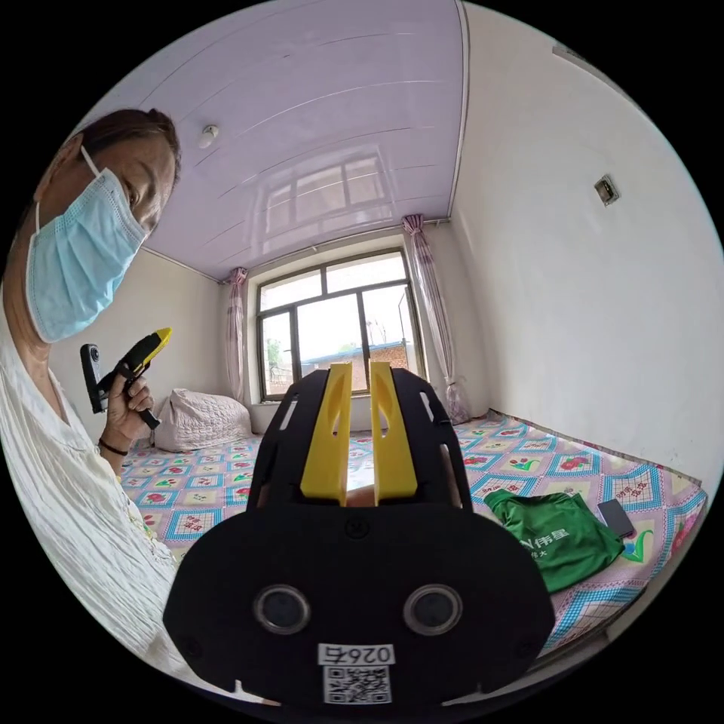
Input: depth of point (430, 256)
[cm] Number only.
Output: 223.6
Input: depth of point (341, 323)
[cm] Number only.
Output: 277.3
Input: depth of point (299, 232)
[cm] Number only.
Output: 222.7
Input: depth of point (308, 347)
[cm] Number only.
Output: 282.9
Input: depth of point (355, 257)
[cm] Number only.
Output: 274.8
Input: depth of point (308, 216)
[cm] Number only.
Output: 198.6
